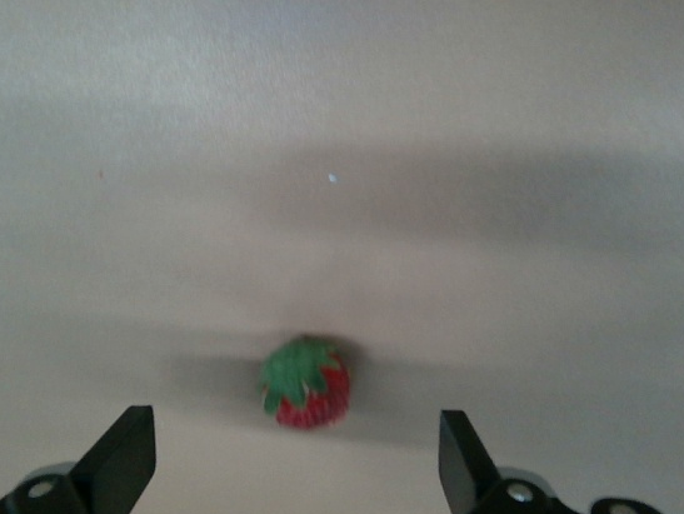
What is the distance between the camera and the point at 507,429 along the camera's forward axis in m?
0.190

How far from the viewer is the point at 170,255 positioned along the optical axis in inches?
6.98

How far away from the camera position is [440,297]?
0.579 feet

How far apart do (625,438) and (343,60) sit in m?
0.175

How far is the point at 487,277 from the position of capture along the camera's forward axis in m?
0.174

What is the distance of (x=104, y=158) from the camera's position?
16.9cm

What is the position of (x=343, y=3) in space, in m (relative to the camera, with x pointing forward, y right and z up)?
(0.152, 0.000, 0.081)

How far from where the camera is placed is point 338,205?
0.170 m

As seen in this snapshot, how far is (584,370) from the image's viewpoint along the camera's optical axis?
18.1 centimetres

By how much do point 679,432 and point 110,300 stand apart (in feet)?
0.730

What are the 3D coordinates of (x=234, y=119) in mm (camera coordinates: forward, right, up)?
(163, -37, 47)

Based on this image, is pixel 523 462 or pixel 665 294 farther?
pixel 523 462

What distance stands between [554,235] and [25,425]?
22.3cm

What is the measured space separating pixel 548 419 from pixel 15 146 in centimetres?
22.2

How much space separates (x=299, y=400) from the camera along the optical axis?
0.520 feet

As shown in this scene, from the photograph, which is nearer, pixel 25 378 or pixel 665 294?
pixel 665 294

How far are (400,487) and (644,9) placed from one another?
7.54 inches

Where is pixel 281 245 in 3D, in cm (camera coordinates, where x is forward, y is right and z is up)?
(17.4, -2.2, 0.4)

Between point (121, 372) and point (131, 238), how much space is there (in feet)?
0.184

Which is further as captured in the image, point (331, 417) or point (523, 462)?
point (523, 462)

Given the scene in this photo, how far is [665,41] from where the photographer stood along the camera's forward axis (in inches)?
5.92
